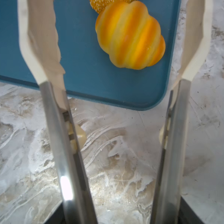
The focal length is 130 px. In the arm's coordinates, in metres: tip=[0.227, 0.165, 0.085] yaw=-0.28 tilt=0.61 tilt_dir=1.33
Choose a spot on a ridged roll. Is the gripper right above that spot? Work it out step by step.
Ridged roll: pixel (129, 36)
Spot straight below the gripper: (123, 160)
Gap right in the picture ~ 0.006 m
Gap up in the picture ~ 0.127 m
Picture right, in the arm's axes = (cos(yaw), sin(yaw)) = (cos(-0.28), sin(-0.28)) = (0.961, -0.276)
Picture up, in the arm's axes = (-sin(yaw), cos(yaw)) = (0.276, 0.961)
Move = gap right * picture right + gap up * picture up = 0.006 * (0.961, -0.276) + 0.127 * (0.276, 0.961) = (0.041, 0.120) m
New position = tip + move = (0.227, 0.165) + (0.041, 0.120) = (0.268, 0.285) m
Distance to move = sqrt(0.041**2 + 0.120**2) = 0.127 m
Lined up (within 0.02 m)? 0.127 >= 0.02, so no
